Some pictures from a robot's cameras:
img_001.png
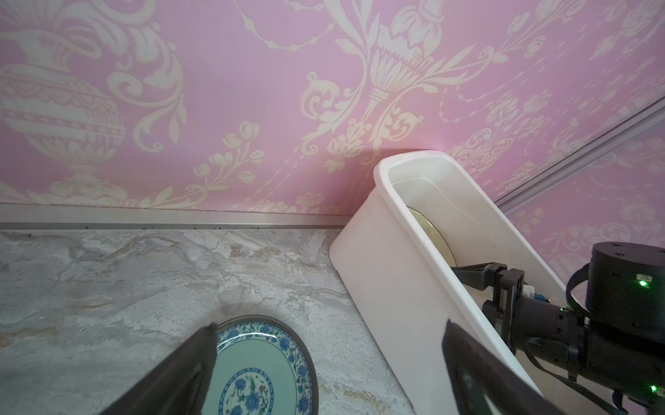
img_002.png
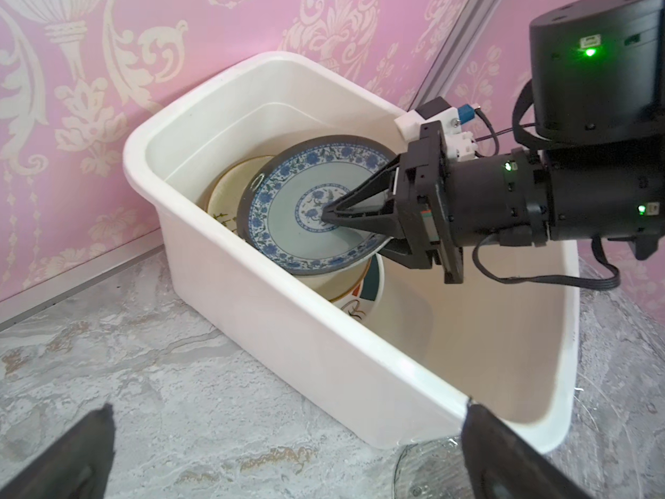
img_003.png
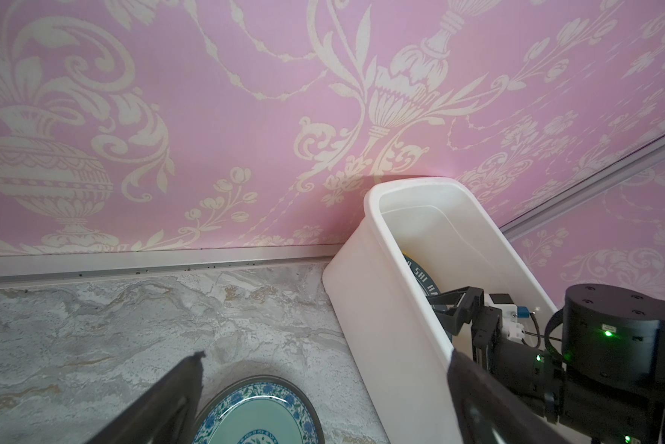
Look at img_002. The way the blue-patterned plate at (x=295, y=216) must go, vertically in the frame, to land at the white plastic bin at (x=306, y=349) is down.
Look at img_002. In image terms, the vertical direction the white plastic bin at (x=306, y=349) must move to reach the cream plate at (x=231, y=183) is up.
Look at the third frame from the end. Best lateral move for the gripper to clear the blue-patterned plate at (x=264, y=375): right.
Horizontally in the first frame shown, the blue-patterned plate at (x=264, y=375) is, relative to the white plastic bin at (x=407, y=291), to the left.
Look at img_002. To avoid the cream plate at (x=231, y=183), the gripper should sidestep right.
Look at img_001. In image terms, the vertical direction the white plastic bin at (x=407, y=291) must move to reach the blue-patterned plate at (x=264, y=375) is down.
